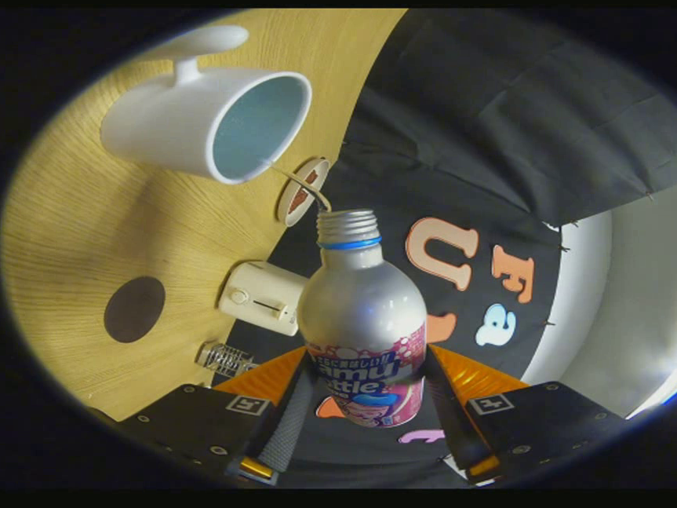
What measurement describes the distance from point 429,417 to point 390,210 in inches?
36.39

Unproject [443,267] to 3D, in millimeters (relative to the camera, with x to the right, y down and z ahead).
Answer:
(381, 55, 879)

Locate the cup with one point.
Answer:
(207, 124)

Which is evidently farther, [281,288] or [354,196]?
[354,196]

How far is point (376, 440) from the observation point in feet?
2.374

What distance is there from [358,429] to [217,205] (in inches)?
36.53

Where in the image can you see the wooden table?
[82,225]

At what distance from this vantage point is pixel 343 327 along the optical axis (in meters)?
0.104

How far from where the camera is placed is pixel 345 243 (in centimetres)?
10.8

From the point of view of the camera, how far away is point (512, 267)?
2.947 ft

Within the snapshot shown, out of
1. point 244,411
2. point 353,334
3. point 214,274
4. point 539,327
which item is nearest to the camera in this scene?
point 244,411

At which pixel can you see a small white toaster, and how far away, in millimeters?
(262, 297), 490 millimeters

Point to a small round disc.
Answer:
(296, 204)

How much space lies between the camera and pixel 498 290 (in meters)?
0.881

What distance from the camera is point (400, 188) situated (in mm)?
908

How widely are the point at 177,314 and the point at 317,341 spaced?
31.8cm

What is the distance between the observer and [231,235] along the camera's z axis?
0.402 m

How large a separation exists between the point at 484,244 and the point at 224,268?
92.1cm

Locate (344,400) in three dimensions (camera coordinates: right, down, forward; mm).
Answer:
(1, 93, 122)

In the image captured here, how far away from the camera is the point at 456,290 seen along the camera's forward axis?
86.6 cm

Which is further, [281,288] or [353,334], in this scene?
[281,288]

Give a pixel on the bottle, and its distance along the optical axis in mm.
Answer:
(363, 312), 103 mm

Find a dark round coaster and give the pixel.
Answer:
[134,309]
